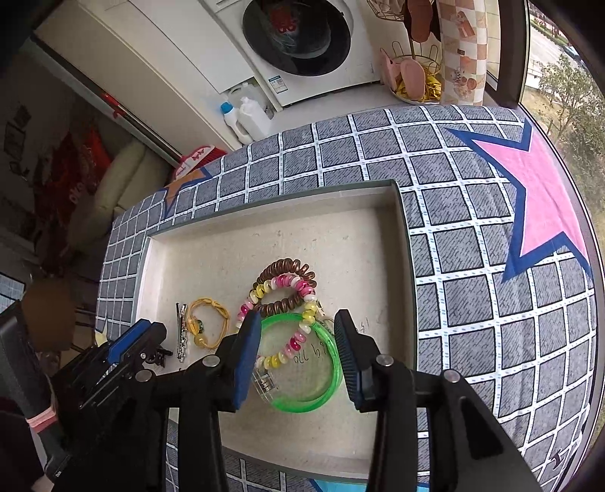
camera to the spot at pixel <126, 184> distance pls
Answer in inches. 34.9 inches.
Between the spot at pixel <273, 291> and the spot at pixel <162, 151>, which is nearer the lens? The spot at pixel <273, 291>.
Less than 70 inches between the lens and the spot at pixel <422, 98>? Yes.
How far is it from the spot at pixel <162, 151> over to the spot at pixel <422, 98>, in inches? 53.2 inches.
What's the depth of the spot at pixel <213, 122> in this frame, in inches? 37.8 inches.
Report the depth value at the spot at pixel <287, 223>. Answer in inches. 8.4 inches.
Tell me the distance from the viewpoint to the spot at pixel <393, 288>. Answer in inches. 6.2 inches.
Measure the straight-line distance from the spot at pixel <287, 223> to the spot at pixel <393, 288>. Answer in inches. 4.3 inches.
